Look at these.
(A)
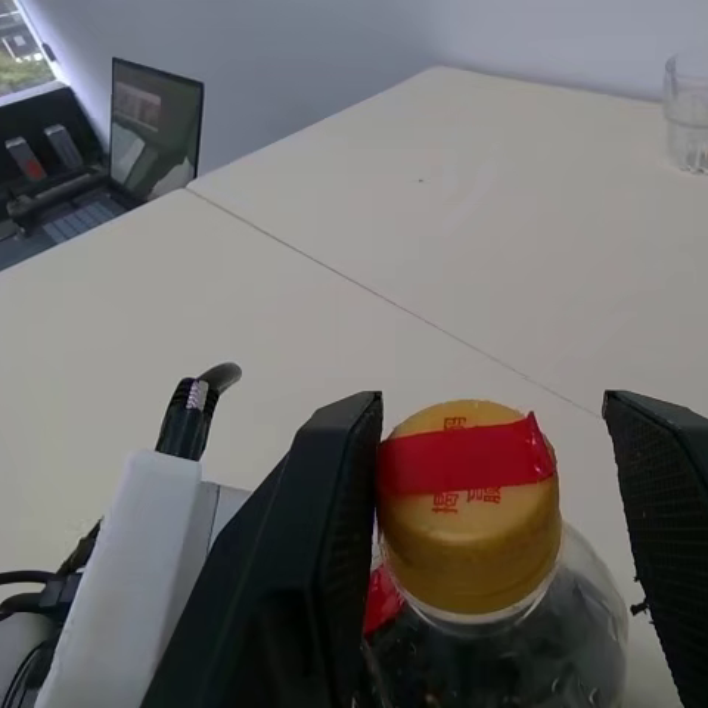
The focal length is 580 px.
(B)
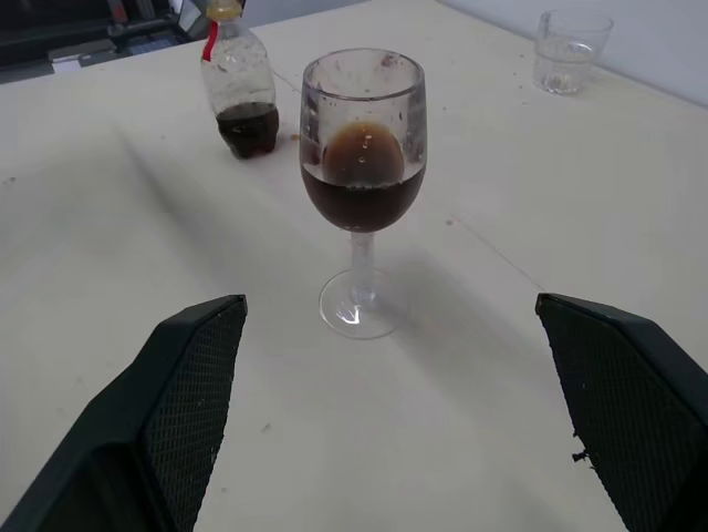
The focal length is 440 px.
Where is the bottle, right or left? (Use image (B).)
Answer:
left
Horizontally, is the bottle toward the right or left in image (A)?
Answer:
right
